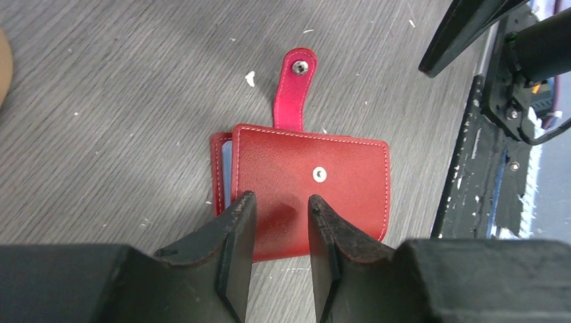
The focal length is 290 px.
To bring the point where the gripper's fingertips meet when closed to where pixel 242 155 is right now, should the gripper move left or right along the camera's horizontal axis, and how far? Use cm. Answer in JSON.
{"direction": "left", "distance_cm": 2.1}

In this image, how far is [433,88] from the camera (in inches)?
10.77

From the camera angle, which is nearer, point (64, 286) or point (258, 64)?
point (64, 286)

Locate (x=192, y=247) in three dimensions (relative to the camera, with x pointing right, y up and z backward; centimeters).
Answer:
(-2.5, -2.3, -7.8)

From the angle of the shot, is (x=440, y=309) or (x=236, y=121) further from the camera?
(x=236, y=121)

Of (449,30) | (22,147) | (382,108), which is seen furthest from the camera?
(382,108)

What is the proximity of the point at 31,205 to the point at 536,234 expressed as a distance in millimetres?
428

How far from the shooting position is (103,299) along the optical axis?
32 millimetres

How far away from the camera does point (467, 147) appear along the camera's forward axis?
0.284 metres

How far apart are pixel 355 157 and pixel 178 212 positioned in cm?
11.0

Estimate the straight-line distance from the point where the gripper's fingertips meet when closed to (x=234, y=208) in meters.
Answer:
0.037

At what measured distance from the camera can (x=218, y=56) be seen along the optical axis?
0.179m

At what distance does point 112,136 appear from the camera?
0.479ft

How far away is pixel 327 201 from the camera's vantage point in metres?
0.173

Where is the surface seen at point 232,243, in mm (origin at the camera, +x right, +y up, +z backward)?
(-16, -24, -86)

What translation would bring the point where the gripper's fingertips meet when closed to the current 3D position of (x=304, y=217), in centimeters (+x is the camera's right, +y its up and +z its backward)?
(1.4, -1.3, -1.7)

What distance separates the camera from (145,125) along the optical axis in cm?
15.4

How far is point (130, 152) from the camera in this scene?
0.149m

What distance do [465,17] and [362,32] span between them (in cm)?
15.7

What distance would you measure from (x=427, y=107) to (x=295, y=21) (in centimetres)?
14.4

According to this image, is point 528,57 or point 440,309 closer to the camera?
point 440,309

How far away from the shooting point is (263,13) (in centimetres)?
19.9

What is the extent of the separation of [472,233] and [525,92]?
19.1 cm

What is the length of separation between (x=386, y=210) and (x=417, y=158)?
3.20 inches

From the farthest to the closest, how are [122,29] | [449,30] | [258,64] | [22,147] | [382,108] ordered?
1. [382,108]
2. [258,64]
3. [122,29]
4. [22,147]
5. [449,30]

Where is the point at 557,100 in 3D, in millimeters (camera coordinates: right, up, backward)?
(352, 81, -372)

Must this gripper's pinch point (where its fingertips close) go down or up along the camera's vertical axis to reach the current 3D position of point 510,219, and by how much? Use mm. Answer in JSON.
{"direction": "down", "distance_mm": 39}
